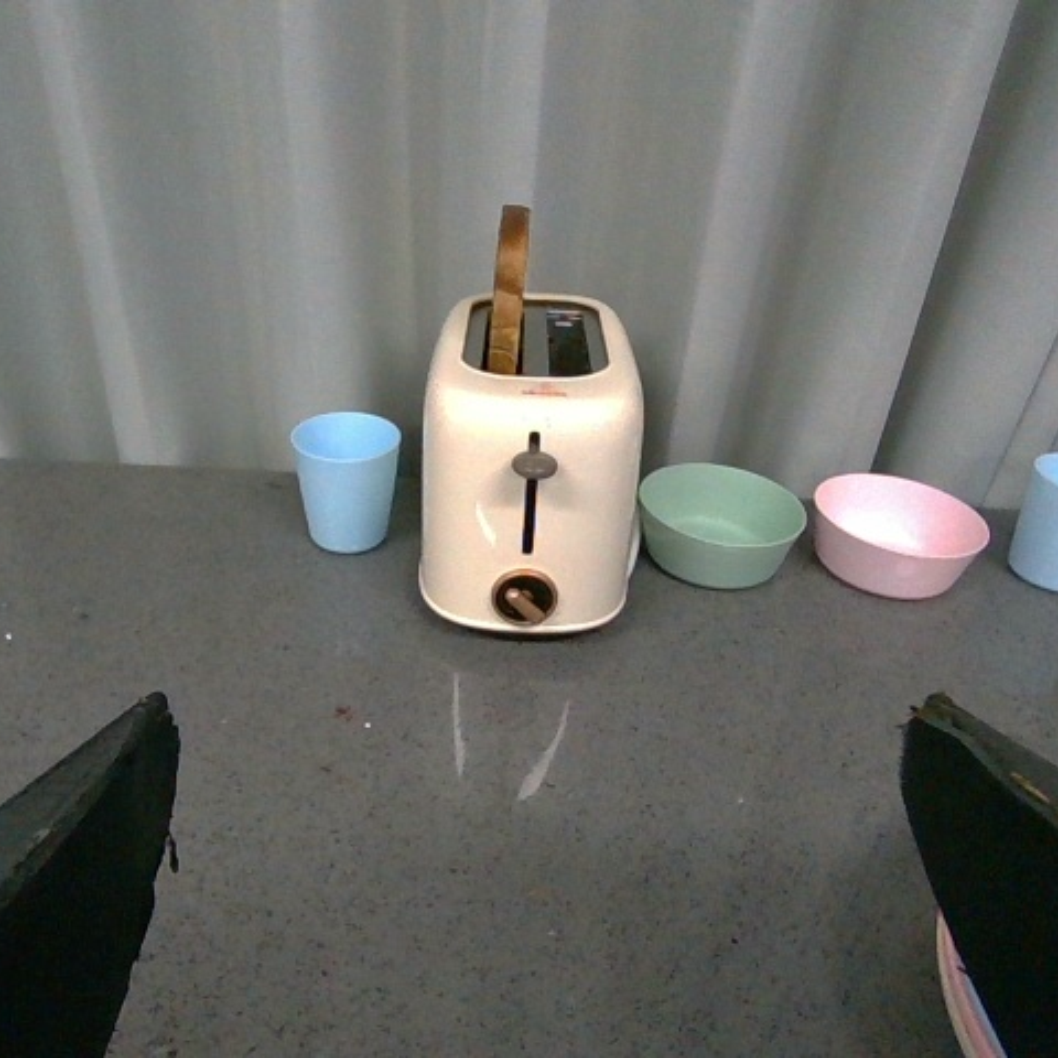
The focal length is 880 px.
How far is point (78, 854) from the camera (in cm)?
7.6
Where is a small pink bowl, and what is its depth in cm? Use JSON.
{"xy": [911, 523], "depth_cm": 67.6}
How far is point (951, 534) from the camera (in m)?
0.648
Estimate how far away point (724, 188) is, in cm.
60.0
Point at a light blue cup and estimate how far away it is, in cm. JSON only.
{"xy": [338, 516], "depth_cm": 62.7}
